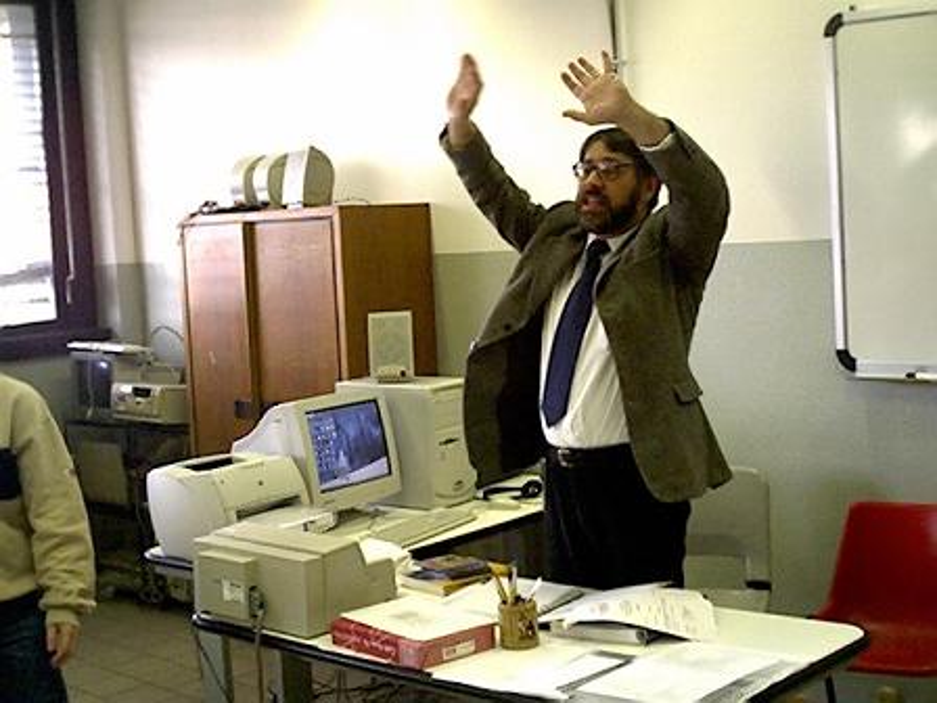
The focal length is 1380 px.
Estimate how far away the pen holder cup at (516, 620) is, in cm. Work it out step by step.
Edges: (518, 596), (518, 650)
Physical size across the view ≈ 10.3 cm
Size in the image = 650 - 596 = 54 px
Distance from the camera = focal length * physical size / size in the image = 1380 * 10.3 / 54 = 263.2 cm
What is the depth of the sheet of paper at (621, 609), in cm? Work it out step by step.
Edges: (542, 618), (716, 631)
Physical size across the view ≈ 33.7 cm
Size in the image = sqrt((716 - 542)^2 + (631 - 618)^2) = 174 px
Distance from the camera = focal length * physical size / size in the image = 1380 * 33.7 / 174 = 267.3 cm
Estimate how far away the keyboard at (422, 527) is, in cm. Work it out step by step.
Edges: (374, 521), (473, 519)
Physical size across the view ≈ 27.1 cm
Size in the image = sqrt((473 - 374)^2 + (521 - 519)^2) = 99 px
Distance from the camera = focal length * physical size / size in the image = 1380 * 27.1 / 99 = 377.8 cm
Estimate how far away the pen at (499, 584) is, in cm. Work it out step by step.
Edges: (497, 566), (503, 603)
Physical size across the view ≈ 7.3 cm
Size in the image = sqrt((503 - 497)^2 + (603 - 566)^2) = 37 px
Distance from the camera = focal length * physical size / size in the image = 1380 * 7.3 / 37 = 272.3 cm
